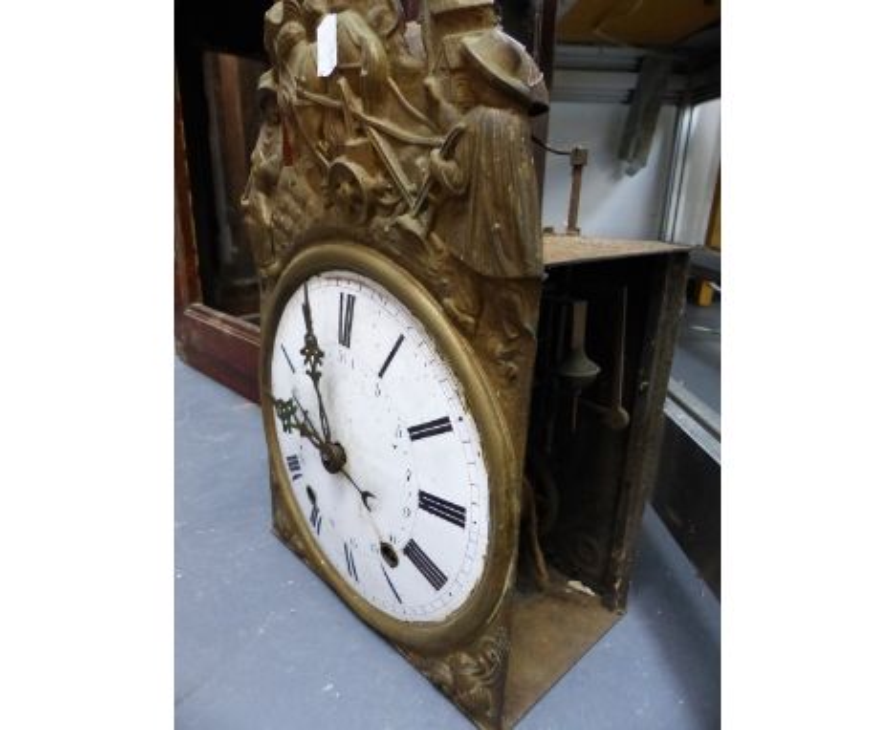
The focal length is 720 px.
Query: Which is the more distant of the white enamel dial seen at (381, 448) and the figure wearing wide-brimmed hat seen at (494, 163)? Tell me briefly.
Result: The farther one is the white enamel dial.
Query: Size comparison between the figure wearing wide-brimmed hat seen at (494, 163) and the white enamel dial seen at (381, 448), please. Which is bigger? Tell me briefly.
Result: The white enamel dial.
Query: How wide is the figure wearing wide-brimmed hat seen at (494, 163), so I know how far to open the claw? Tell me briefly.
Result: It measures about 2.0 inches.
